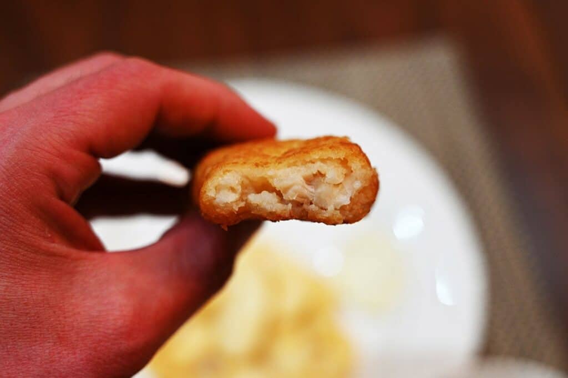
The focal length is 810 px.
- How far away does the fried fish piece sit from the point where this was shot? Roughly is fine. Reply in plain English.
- 182 mm, roughly.
